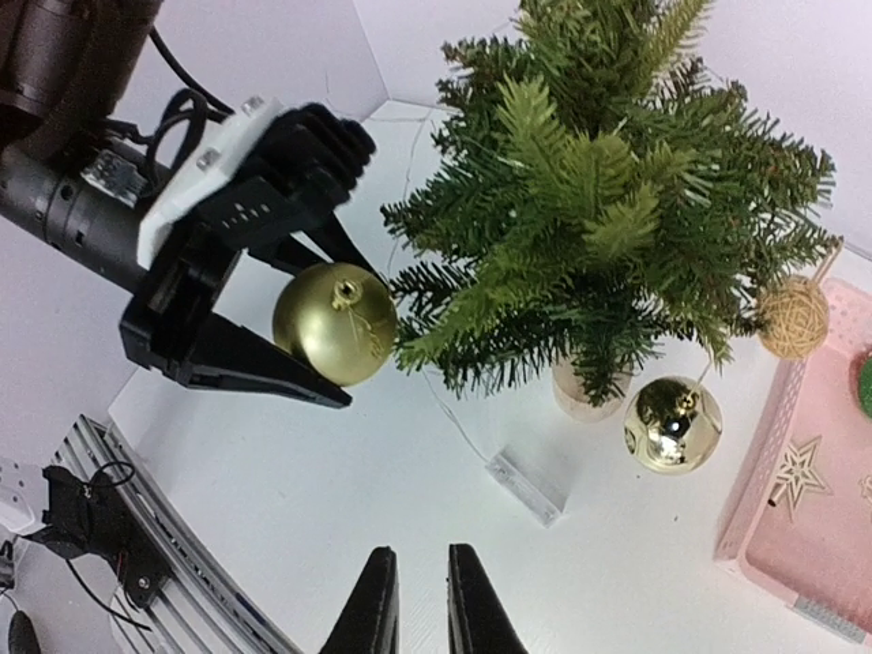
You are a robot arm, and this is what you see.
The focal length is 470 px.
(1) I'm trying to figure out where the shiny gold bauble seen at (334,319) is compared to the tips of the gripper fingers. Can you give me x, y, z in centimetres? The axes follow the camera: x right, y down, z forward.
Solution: (-3.7, -5.5, 9.4)
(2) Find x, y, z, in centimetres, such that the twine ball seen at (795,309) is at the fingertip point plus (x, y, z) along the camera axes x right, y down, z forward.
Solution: (22.6, -6.3, 13.2)
